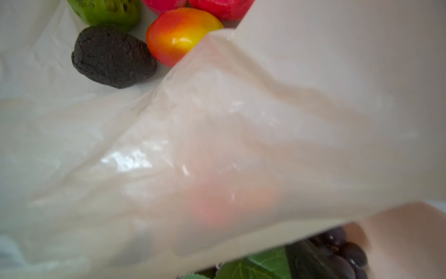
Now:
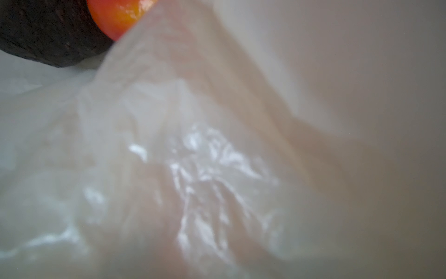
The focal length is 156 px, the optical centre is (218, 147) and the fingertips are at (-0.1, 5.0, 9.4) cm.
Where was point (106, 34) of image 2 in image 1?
[161, 62]
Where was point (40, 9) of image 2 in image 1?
[120, 53]
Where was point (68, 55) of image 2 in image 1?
[129, 80]
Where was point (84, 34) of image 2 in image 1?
[142, 66]
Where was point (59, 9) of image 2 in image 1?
[130, 52]
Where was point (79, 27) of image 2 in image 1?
[140, 61]
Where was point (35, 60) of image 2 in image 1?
[108, 84]
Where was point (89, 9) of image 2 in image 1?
[149, 50]
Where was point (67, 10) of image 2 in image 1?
[135, 52]
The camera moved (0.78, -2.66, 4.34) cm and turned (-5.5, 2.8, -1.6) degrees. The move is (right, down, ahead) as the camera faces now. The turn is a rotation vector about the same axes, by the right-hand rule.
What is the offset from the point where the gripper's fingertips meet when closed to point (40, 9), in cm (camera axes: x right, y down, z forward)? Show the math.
Match in image 1: (120, 53)
Lens distortion: small
Corrected for the turn = (120, 53) rotated by (5.5, -2.8, 1.6) degrees = (105, 24)
Disparity in x = 105 - 40 = 65 px
Pixels from centre = 105 - 218 = -113 px
Depth = (focal length * move right - pixels from centre * move ahead) / disparity = (156 * 0.78 - (-113) * 4.34) / 65 = (121.68 - (-490.42)) / 65 = 612.1 / 65 = 9.4 cm
Right of the camera: about -10.7 cm
Down from the camera: about -7.8 cm
From the fingertips = (right, down, depth) - fingertips = (-10.7, -7.8, 9.4) - (-0.1, 5.0, 9.4) = (-10.6, -12.8, 0.0) cm
Would the fingertips close on that exact spot? no
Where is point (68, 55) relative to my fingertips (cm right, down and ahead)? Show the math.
Match in image 1: (129, 80)
Lens distortion: small
Corrected for the turn = (129, 80) rotated by (5.5, -2.8, 1.6) degrees = (116, 56)
Disparity in x = 116 - 68 = 48 px
Pixels from centre = 116 - 218 = -102 px
Depth = (focal length * move right - pixels from centre * move ahead) / disparity = (156 * 0.78 - (-102) * 4.34) / 48 = (121.68 - (-442.68)) / 48 = 564.36 / 48 = 11.8 cm
Right of the camera: about -11.3 cm
Down from the camera: about -6.6 cm
From the fingertips = (right, down, depth) - fingertips = (-11.3, -6.6, 11.8) - (-0.1, 5.0, 9.4) = (-11.2, -11.6, 2.4) cm
Would the fingertips close on that exact spot? no
